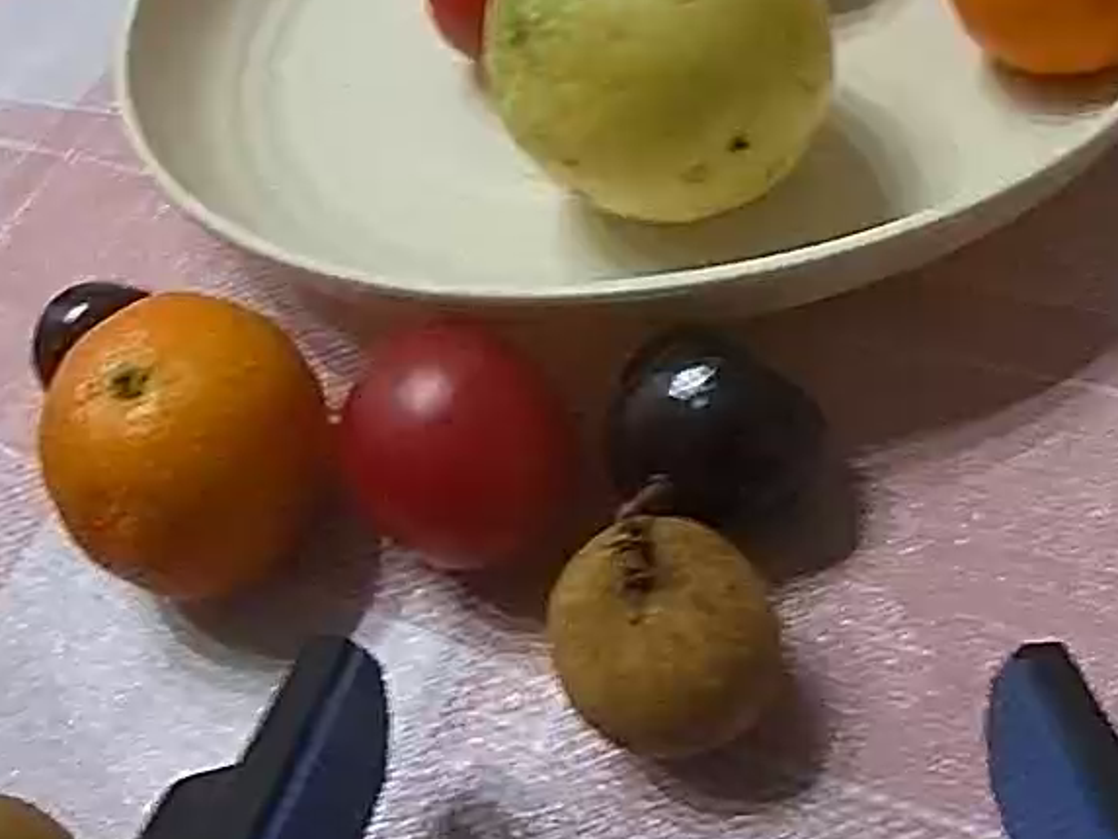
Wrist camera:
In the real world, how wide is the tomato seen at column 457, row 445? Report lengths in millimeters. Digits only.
27

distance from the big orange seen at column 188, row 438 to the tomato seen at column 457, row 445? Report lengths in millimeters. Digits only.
32

